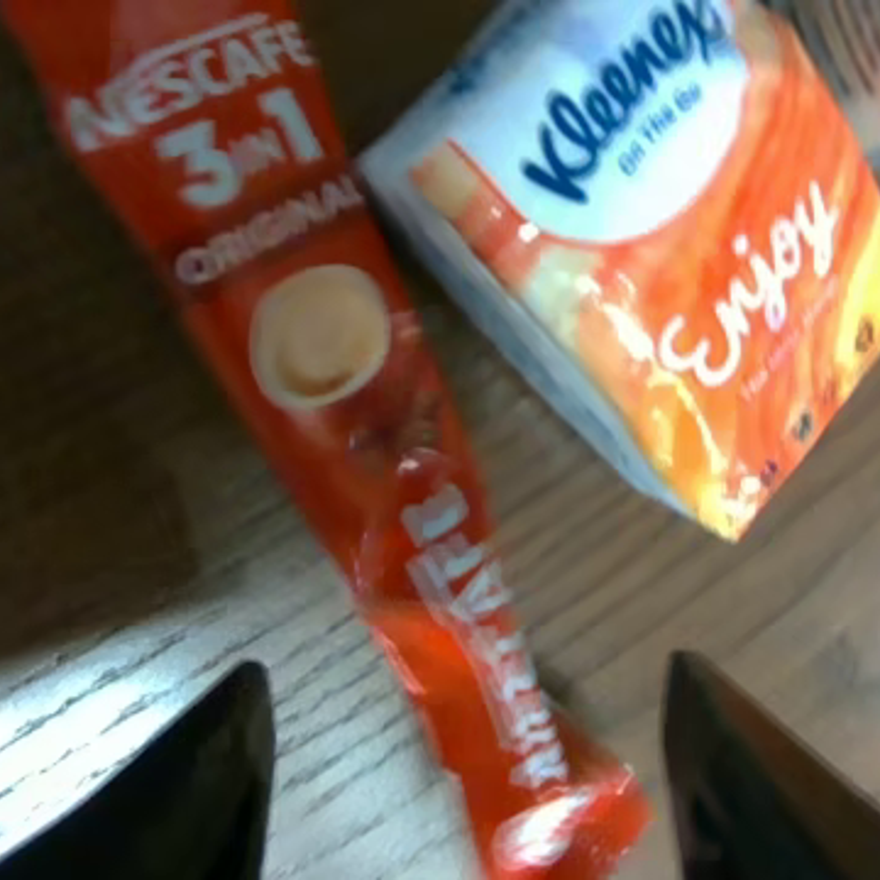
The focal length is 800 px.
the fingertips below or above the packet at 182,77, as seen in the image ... Below.
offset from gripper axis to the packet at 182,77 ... 28 millimetres to the left and 71 millimetres up.
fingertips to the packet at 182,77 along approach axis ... 19 millimetres.
